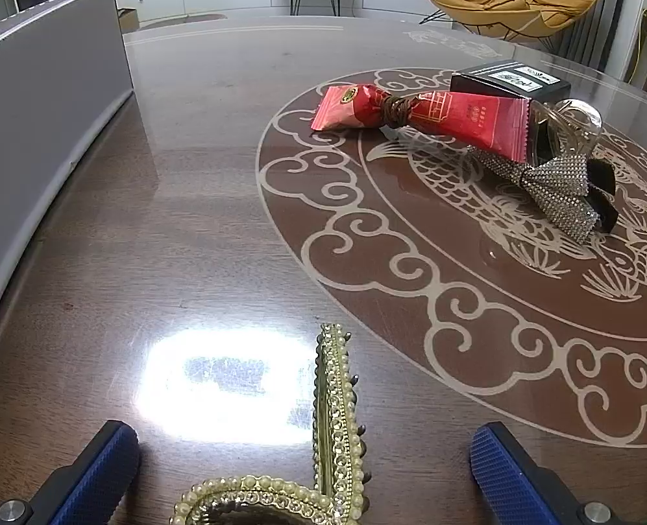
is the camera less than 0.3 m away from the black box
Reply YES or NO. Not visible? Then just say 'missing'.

YES

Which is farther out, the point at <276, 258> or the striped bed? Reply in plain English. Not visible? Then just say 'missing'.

missing

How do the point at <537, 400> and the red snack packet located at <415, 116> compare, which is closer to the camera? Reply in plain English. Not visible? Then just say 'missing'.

It looks like the point at <537, 400> is nearer.

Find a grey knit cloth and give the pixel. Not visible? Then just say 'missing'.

missing

